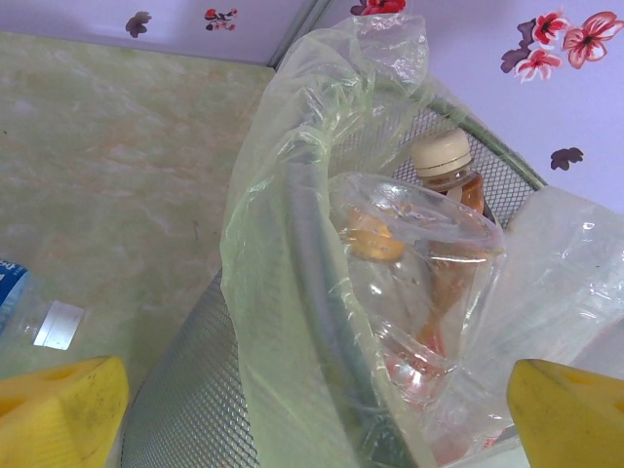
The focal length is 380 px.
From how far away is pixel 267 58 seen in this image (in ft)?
2.541

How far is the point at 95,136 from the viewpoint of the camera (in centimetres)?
41.7

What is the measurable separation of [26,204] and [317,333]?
1.185ft

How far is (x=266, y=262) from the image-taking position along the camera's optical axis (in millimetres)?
100

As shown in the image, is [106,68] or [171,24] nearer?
[106,68]

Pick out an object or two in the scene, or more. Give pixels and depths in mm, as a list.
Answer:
- cream-capped bottle [441,155]: 214 mm
- blue-labelled bottle [29,303]: 294 mm

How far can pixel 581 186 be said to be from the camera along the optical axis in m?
0.553

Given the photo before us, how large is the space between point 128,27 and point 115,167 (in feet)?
0.852

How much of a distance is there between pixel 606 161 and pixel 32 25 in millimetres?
770

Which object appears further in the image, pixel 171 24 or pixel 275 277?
pixel 171 24

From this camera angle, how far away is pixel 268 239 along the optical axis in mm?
100

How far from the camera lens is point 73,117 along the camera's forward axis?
41.5 centimetres

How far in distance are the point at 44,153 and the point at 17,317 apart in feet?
0.561

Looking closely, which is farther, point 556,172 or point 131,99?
point 556,172

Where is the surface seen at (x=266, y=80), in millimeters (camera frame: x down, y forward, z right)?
(-288, 717, -85)

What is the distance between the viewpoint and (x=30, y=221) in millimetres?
328

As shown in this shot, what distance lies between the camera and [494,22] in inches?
22.32

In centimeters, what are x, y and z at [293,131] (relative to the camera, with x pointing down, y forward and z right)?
(-3.0, 11.1, -0.5)
